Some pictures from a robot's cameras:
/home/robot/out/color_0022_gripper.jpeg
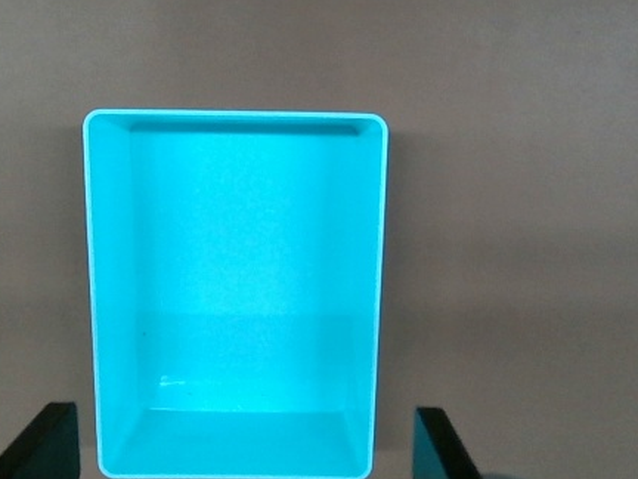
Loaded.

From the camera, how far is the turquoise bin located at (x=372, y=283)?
497 mm.
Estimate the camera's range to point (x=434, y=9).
532 mm.
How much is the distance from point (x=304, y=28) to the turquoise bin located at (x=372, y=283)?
244 mm.
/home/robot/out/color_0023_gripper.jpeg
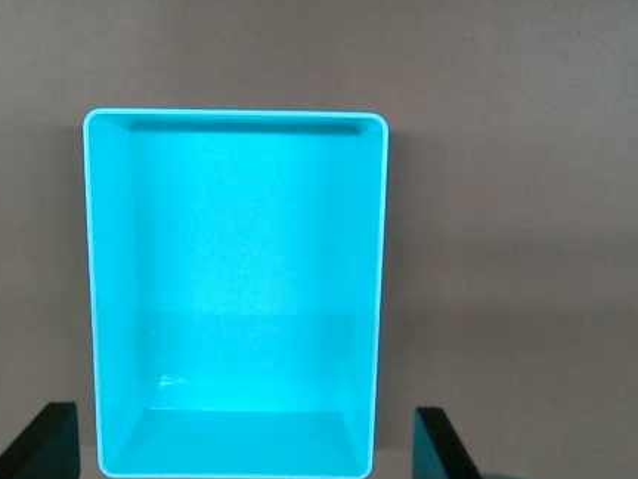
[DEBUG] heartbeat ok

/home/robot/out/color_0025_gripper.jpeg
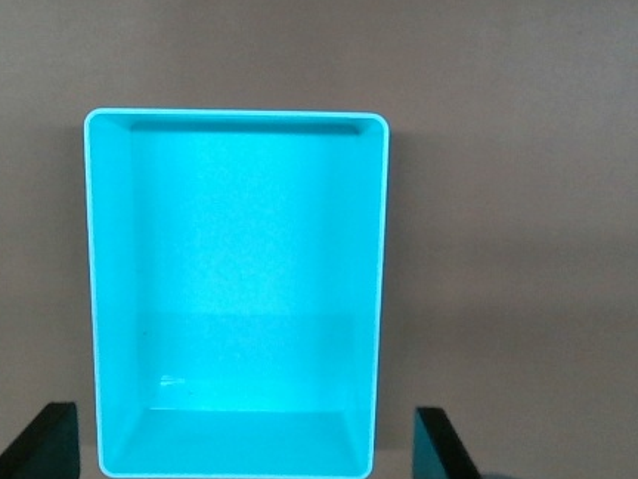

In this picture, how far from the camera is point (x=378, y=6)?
528 mm.
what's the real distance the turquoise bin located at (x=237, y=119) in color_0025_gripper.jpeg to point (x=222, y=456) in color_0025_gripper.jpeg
303 mm.
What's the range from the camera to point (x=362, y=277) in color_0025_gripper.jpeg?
535 mm.
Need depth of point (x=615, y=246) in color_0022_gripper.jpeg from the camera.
590 mm.
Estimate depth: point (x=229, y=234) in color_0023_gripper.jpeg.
560 mm.
